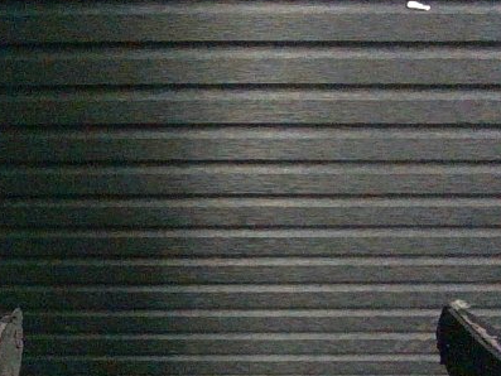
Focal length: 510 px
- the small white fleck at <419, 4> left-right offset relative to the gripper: 0.107 m right
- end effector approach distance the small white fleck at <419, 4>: 0.192 m
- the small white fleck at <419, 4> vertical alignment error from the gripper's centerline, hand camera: 0.035 m up
